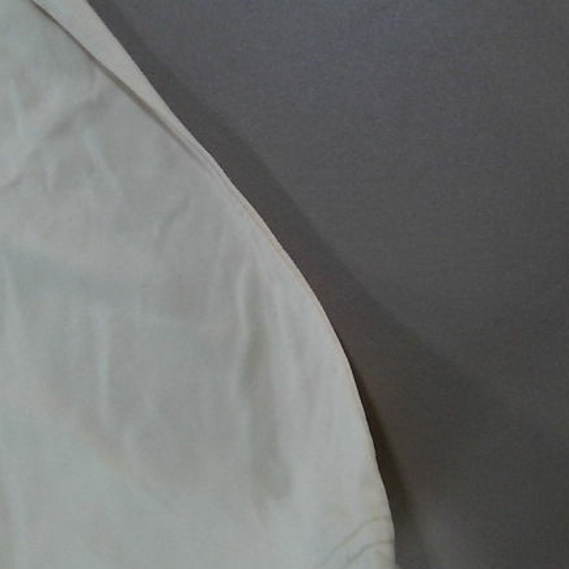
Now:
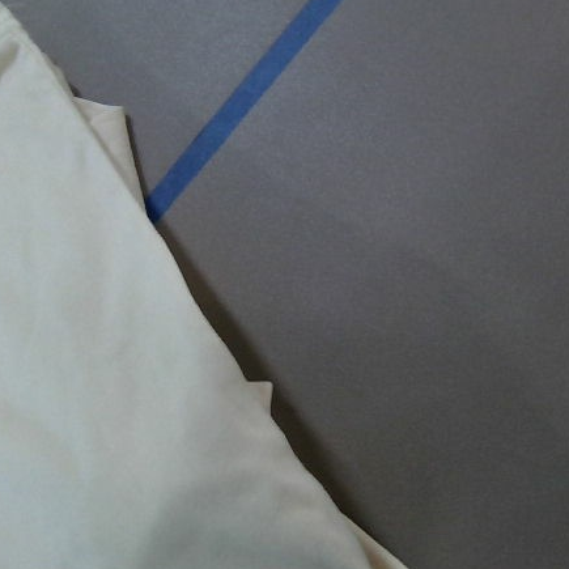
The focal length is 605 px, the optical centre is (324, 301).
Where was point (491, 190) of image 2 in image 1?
out of view
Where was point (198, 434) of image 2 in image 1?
out of view
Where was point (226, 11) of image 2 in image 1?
out of view
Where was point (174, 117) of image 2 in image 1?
out of view
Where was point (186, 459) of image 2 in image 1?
out of view
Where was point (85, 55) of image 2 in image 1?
out of view
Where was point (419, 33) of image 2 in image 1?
out of view
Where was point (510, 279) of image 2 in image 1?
out of view
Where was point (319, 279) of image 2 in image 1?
out of view
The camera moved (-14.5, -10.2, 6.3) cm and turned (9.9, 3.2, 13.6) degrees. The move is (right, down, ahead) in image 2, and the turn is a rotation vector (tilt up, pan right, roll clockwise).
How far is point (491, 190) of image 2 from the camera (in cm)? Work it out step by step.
Same point in image 1: out of view, so can't triangulate
Estimated depth ≈ 19.4 cm
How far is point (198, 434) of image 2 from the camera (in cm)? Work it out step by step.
Same point in image 1: out of view, so can't triangulate
Estimated depth ≈ 18.1 cm
